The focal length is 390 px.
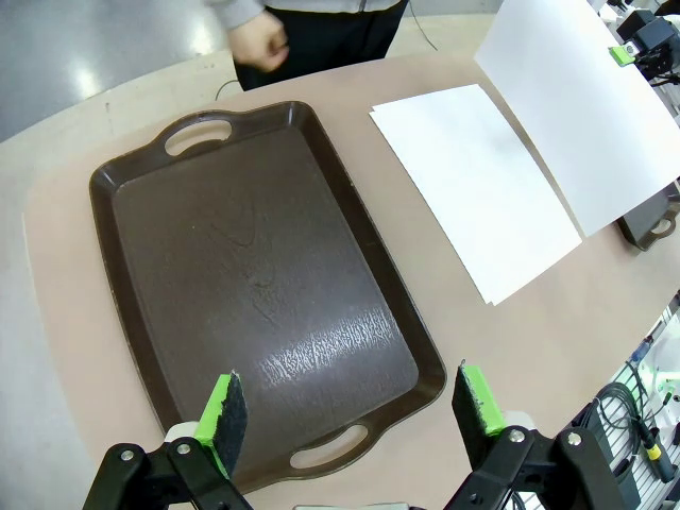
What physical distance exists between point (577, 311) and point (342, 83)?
1.539 ft

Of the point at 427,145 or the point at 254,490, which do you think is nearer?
the point at 254,490

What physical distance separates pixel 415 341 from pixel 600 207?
0.278m

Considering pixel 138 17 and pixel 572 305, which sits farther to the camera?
pixel 138 17

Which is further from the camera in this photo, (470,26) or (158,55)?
(470,26)

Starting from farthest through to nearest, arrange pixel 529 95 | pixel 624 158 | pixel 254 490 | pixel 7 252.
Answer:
pixel 7 252
pixel 529 95
pixel 624 158
pixel 254 490

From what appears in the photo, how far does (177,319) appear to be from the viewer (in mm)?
373

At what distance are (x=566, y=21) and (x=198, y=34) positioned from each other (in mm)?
1747

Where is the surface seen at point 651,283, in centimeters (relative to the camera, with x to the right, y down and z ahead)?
(56.2, 4.3, 52.7)

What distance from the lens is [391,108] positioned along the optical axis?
0.511 m

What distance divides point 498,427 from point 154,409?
327 mm

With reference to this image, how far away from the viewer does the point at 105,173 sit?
0.386 m

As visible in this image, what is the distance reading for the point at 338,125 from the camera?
0.484 m

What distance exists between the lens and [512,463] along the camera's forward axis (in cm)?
8.1

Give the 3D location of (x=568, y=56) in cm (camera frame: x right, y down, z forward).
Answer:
(26.3, -23.3, 34.2)

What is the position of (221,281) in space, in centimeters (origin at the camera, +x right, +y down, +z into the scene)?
(-12.5, 2.3, 39.3)

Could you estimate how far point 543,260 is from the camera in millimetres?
486

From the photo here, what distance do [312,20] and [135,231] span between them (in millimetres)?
431

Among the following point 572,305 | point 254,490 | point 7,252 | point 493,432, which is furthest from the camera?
point 7,252

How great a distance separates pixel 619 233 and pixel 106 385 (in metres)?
0.779

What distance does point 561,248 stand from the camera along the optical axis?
499 mm

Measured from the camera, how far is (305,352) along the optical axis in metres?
0.388

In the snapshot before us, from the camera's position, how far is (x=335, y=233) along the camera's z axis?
433 mm
